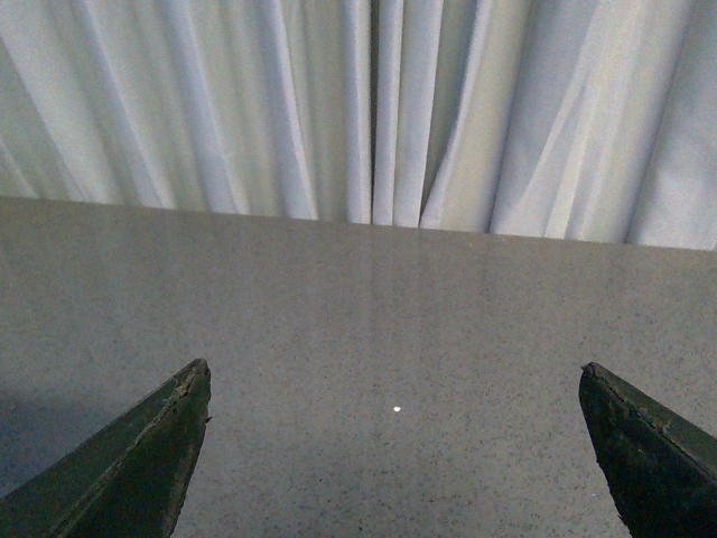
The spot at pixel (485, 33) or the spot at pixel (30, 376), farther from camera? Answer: spot at pixel (485, 33)
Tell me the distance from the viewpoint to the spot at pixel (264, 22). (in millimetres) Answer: 560
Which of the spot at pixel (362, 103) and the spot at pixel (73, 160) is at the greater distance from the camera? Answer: spot at pixel (73, 160)
